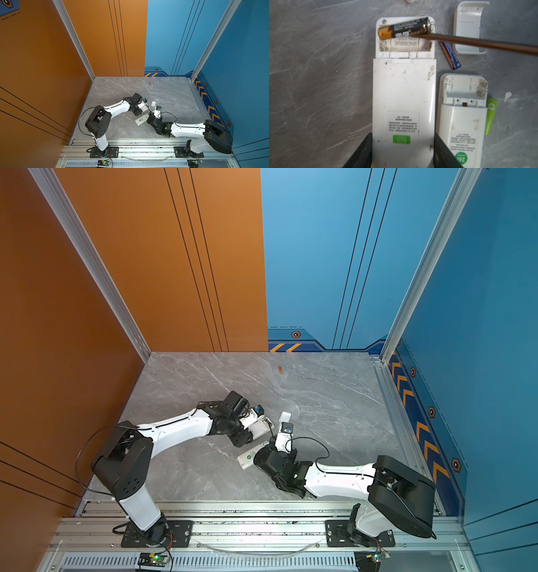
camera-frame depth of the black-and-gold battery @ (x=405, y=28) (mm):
83
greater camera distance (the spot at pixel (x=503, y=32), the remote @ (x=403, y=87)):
spot at pixel (x=503, y=32)
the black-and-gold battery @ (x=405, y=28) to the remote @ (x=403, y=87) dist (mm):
47
